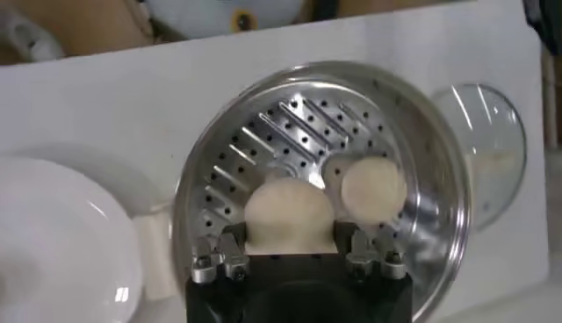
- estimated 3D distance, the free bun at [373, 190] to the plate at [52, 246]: 44.8 cm
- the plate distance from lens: 41.0 cm
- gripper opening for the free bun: 7.2 cm
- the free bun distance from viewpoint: 30.9 cm
